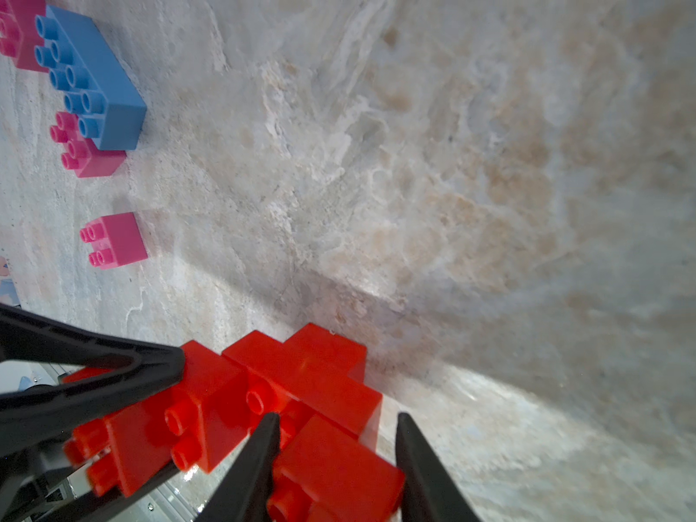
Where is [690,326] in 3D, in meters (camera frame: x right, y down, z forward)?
(0.085, 0.015, 0.074)

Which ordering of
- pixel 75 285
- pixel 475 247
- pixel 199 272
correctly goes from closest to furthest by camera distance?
pixel 475 247
pixel 199 272
pixel 75 285

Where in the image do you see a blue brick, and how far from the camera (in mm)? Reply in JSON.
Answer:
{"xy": [92, 81], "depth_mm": 146}

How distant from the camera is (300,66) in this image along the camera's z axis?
0.352 feet

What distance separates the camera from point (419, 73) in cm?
8.9

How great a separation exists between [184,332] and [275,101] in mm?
164

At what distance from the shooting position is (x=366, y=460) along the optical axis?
80 millimetres

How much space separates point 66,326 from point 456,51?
6.06 inches

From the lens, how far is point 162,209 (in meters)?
0.178

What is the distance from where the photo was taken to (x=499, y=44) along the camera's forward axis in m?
0.077

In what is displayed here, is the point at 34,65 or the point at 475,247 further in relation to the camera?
the point at 34,65

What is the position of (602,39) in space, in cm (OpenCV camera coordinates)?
(5.8, -4.7, 6.8)

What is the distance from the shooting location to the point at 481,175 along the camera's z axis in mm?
88

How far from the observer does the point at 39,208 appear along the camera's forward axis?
0.966 ft

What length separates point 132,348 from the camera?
105mm

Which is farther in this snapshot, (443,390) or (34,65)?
(34,65)

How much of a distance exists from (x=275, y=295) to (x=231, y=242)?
0.036 meters

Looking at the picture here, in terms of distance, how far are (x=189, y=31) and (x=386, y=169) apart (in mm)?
110
